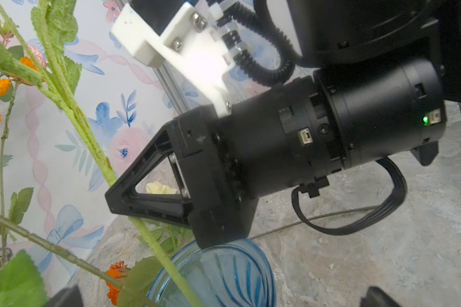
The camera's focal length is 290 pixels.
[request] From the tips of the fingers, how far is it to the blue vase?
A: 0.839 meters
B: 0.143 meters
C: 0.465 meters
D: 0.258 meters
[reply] B
